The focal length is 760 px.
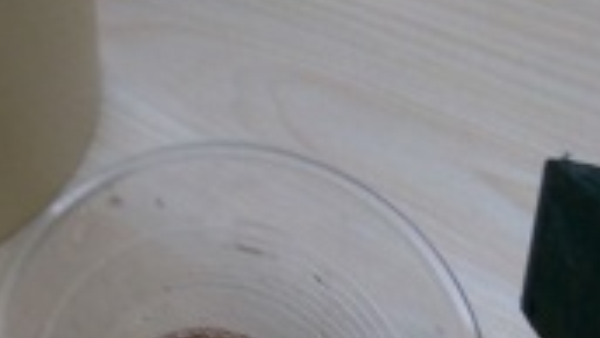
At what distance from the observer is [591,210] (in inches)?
3.57

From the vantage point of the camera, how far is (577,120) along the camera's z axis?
267 millimetres

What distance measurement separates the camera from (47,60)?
0.568 ft

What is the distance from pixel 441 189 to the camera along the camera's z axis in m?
0.24

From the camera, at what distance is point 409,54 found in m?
0.27

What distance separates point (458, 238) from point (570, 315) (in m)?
0.14

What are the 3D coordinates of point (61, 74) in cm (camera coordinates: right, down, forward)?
(-6.0, -2.4, 18.4)

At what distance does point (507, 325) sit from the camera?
0.729 feet

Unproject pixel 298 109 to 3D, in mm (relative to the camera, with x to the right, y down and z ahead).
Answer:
(-2, -20, 253)

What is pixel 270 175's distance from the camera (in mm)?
141

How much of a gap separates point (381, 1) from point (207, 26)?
0.214ft

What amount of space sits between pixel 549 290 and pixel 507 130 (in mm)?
167

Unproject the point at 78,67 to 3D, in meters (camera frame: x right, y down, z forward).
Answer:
(-0.059, -0.027, 0.195)

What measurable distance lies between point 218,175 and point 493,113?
0.482 feet

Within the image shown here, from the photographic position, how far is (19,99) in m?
0.17

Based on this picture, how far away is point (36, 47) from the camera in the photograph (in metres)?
0.16

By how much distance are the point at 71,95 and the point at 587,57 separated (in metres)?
0.18
